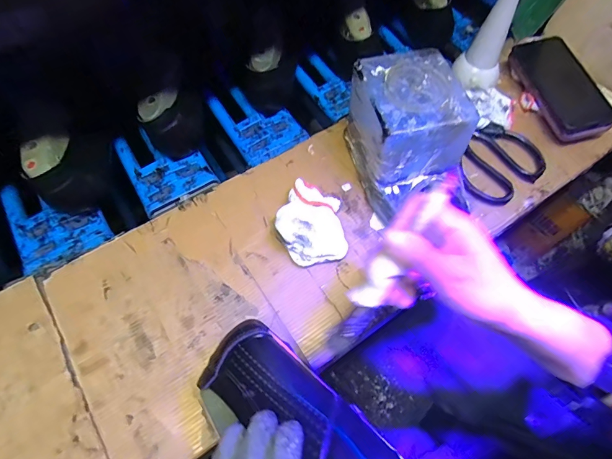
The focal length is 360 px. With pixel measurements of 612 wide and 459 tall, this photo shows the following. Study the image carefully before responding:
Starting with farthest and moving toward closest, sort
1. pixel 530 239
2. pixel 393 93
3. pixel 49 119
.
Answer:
1. pixel 530 239
2. pixel 49 119
3. pixel 393 93

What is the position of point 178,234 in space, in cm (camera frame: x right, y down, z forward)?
(-14.0, 0.6, 41.7)

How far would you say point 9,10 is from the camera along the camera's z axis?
586 mm

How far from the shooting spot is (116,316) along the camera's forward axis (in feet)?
1.261

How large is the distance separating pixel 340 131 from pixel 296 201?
5.09 inches

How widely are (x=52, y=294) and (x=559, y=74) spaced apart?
2.284 feet

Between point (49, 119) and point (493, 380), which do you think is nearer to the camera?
point (493, 380)

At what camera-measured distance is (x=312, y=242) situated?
1.217 ft

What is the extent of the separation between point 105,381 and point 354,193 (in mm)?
313

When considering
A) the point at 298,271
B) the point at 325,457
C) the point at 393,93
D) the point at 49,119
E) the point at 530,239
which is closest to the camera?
the point at 325,457

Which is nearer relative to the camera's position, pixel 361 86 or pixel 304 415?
pixel 304 415

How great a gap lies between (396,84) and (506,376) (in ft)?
1.219

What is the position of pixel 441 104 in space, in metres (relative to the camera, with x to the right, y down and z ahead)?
(0.131, -0.121, 0.336)

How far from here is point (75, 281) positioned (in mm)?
400

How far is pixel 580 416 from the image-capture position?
0.248m

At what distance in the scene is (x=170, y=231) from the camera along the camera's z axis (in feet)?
1.376

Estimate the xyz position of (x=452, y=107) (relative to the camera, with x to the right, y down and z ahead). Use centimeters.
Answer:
(14.2, -11.7, 33.5)

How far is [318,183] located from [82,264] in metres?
0.271

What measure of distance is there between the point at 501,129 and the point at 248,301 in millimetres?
382

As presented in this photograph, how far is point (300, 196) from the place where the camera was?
40.2 cm

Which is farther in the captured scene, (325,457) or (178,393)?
(178,393)

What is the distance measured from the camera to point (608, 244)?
634 mm

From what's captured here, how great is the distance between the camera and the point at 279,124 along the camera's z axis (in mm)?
524
